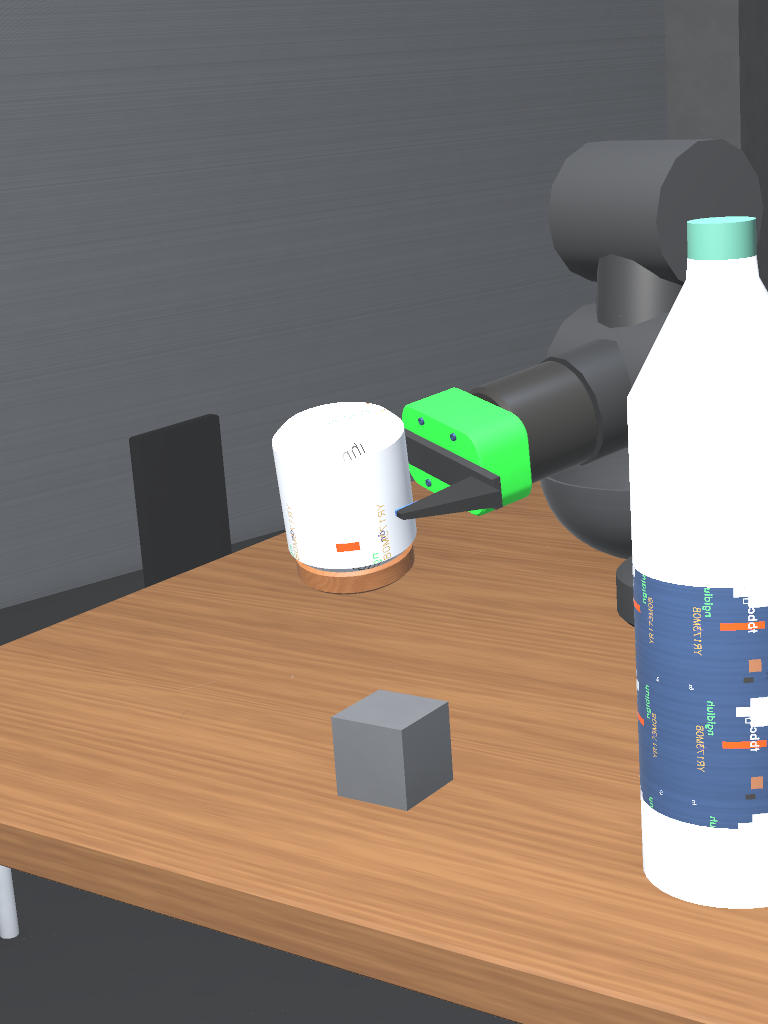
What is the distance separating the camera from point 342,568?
3.261ft

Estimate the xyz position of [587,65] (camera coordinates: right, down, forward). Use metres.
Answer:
(0.630, -1.382, 5.298)

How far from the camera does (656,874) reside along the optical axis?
814 millimetres

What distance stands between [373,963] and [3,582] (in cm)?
351.9

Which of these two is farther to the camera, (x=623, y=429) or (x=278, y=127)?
(x=278, y=127)

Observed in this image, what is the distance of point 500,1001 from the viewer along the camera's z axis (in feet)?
2.508

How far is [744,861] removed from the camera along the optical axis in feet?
2.572

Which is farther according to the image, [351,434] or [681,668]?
[351,434]

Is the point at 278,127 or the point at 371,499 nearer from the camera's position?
the point at 371,499

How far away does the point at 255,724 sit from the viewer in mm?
1060

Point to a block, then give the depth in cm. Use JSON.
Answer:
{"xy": [392, 749], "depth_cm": 91.5}

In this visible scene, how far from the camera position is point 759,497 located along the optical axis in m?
0.742

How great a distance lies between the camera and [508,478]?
102.5cm

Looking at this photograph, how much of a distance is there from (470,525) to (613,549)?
0.615ft

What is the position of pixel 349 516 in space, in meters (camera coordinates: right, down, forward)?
(-0.020, 0.003, 0.979)

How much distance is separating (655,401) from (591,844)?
0.245m

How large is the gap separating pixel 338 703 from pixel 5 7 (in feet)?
10.795

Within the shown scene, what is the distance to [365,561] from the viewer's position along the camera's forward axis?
99.3 cm
